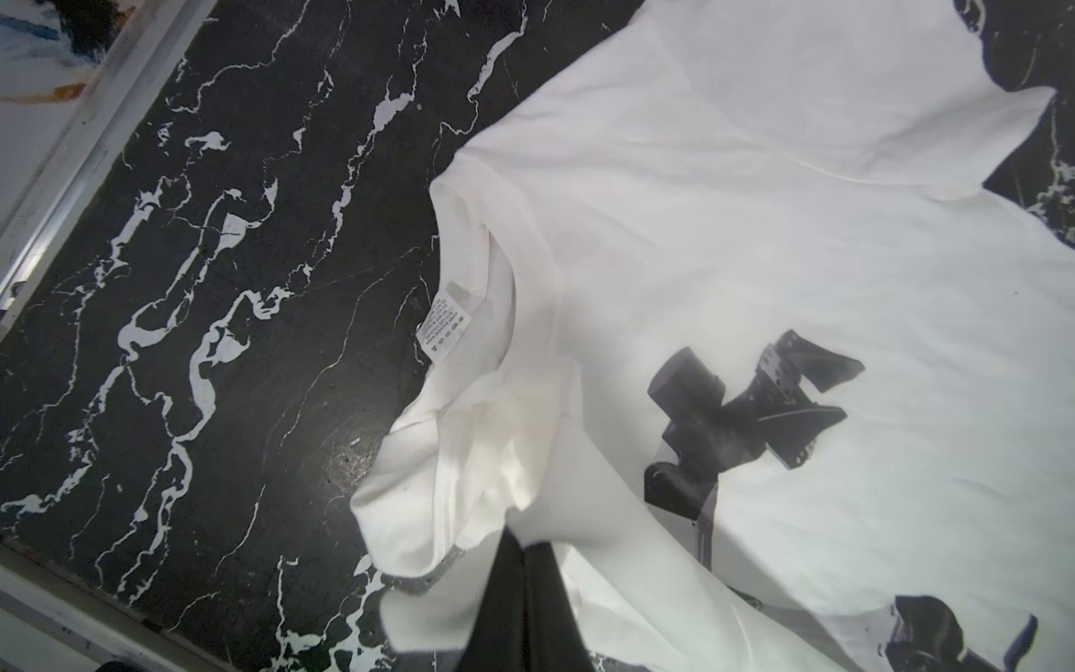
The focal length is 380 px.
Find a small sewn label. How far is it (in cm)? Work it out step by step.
Pixel: (445, 323)
Opposite edges: (425, 352), (456, 302)
Span in pixels = sqrt((456 - 425)^2 + (352 - 302)^2) = 59 px
Real span: about 3.0 cm
Depth = focal length * real span / span in pixels = 380 * 3.0 / 59 = 19.3 cm
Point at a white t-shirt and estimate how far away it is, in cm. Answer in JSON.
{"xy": [729, 187], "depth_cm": 22.7}
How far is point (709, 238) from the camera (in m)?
0.226
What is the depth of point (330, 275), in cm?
21.5
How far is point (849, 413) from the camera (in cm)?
23.2
